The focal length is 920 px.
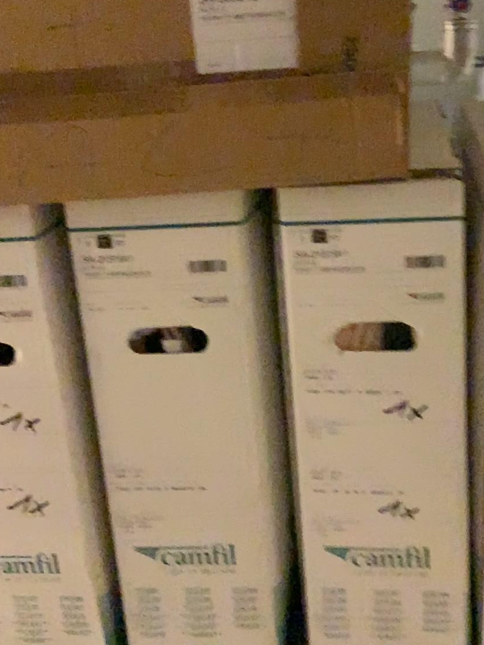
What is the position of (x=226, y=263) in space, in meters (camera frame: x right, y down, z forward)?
(-0.02, -0.06, 1.01)

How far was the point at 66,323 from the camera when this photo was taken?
106 centimetres

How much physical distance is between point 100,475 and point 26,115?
46 cm

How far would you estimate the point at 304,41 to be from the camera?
0.85m

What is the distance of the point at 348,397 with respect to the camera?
1048mm

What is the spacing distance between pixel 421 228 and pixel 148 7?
355 millimetres

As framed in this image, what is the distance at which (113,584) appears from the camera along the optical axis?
119 centimetres

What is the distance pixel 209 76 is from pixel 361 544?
0.58 metres

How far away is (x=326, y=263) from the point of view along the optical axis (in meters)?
1.00

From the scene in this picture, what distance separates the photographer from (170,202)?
0.97 m

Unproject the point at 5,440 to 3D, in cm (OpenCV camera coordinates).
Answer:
(-28, 14, 112)

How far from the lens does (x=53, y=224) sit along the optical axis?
103 cm

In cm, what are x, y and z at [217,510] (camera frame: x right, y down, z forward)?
(-3, 22, 112)

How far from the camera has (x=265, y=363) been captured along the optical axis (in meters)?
1.06

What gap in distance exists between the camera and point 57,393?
1081 mm
